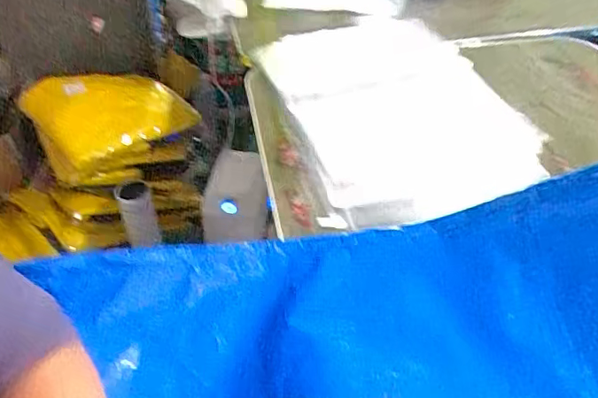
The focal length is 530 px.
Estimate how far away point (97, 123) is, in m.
0.961
